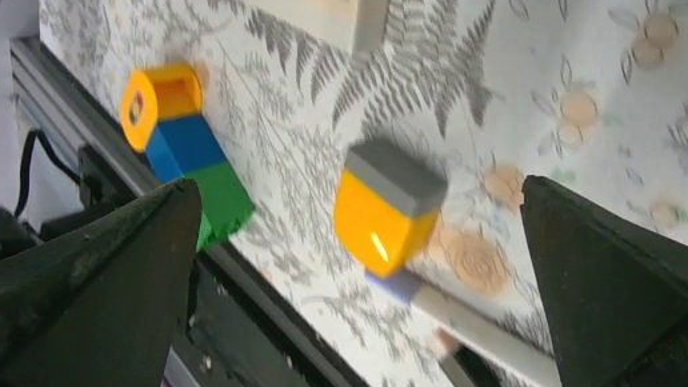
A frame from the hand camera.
Input: How far away from the fingertips is the floral cloth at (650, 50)?
Output: 0.101 metres
